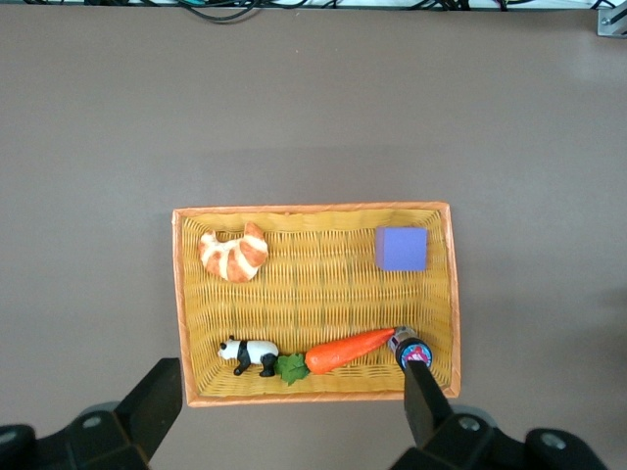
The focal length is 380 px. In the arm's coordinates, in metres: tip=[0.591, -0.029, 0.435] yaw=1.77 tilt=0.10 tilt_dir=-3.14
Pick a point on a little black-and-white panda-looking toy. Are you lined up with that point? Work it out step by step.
Little black-and-white panda-looking toy: at (262, 352)
Where the gripper would land: (305, 283)
Gap right in the picture ≈ -0.066 m
Gap up in the picture ≈ -0.101 m
Picture right, in the arm's axes = (cos(yaw), sin(yaw)) = (cos(1.77), sin(1.77)) = (-0.198, 0.980)
Picture up, in the arm's axes = (-sin(yaw), cos(yaw)) = (-0.980, -0.198)
Move = gap right · picture right + gap up · picture up = -0.066 · (-0.198, 0.980) + (-0.101) · (-0.980, -0.198) = (0.112, -0.045) m
Goal = tip + move = (0.591, -0.029) + (0.112, -0.045) = (0.703, -0.074) m
Distance to move = √(0.112² + (-0.045)²) = 0.121 m
Lined up (within 0.02 m)? 0.121 ≥ 0.02, so no
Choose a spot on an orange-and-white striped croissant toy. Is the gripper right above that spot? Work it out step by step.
Orange-and-white striped croissant toy: at (233, 259)
Where the gripper would land: (305, 283)
Gap right in the picture ≈ -0.102 m
Gap up in the picture ≈ 0.040 m
Picture right, in the arm's axes = (cos(yaw), sin(yaw)) = (cos(1.77), sin(1.77)) = (-0.198, 0.980)
Picture up, in the arm's axes = (-sin(yaw), cos(yaw)) = (-0.980, -0.198)
Move = gap right · picture right + gap up · picture up = -0.102 · (-0.198, 0.980) + 0.040 · (-0.980, -0.198) = (-0.019, -0.108) m
Goal = tip + move = (0.591, -0.029) + (-0.019, -0.108) = (0.572, -0.137) m
Distance to move = √((-0.019)² + (-0.108)²) = 0.110 m
Lined up (within 0.02 m)? 0.110 ≥ 0.02, so no
